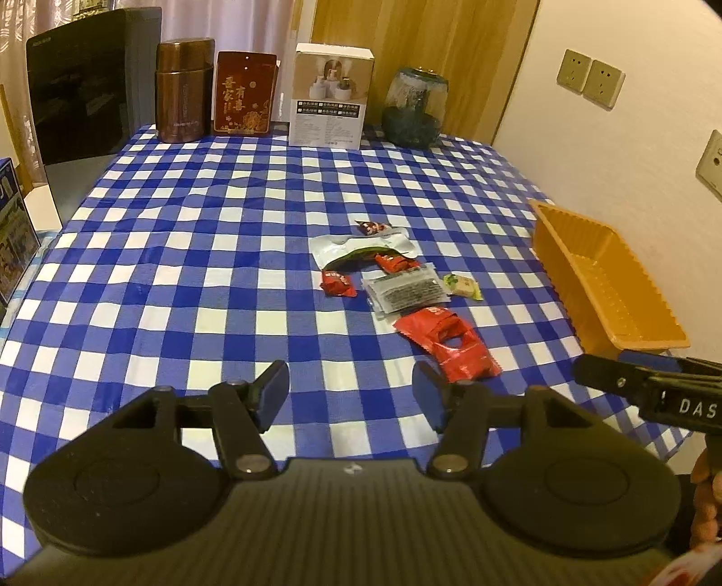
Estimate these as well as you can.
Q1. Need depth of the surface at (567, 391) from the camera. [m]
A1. 0.285 m.

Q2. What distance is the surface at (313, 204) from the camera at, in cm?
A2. 44.8 cm.

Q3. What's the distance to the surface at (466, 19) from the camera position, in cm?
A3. 54.1 cm.

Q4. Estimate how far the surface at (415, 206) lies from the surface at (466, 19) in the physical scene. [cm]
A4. 50.4 cm.

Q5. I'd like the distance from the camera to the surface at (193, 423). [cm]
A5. 8.3 cm.

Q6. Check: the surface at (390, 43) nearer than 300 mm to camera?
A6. No.

